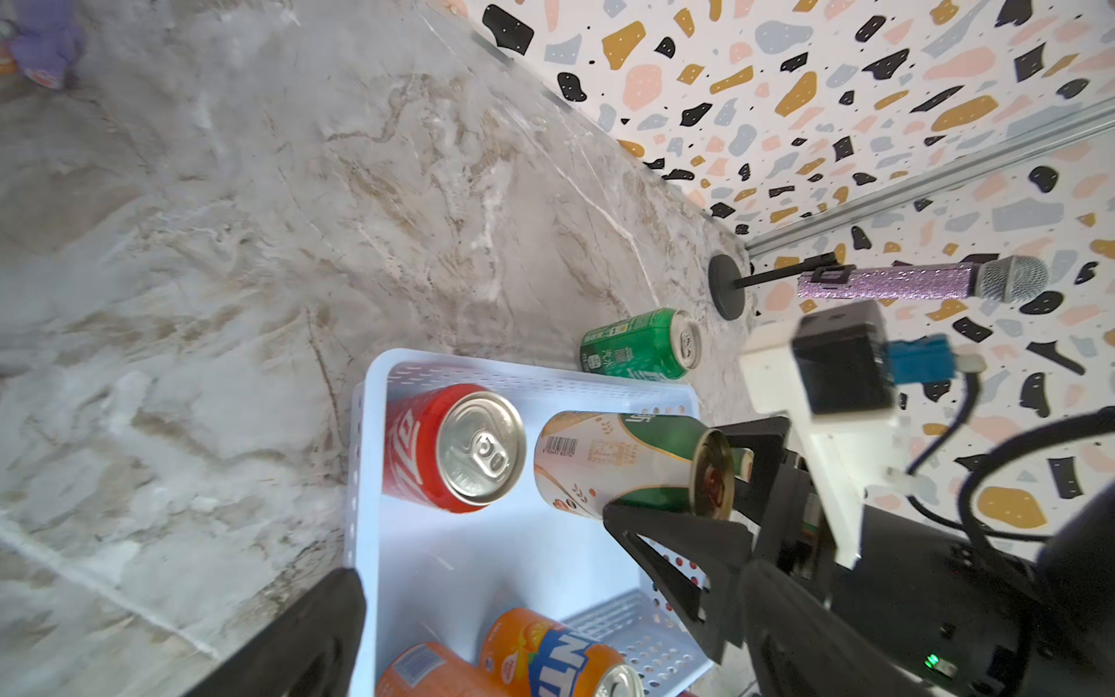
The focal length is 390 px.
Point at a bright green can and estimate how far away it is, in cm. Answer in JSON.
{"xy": [639, 344], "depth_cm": 36.2}
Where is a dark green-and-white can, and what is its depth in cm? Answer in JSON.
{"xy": [608, 459], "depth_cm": 22.1}
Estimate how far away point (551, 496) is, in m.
0.254
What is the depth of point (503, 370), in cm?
25.8
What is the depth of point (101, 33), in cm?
21.2
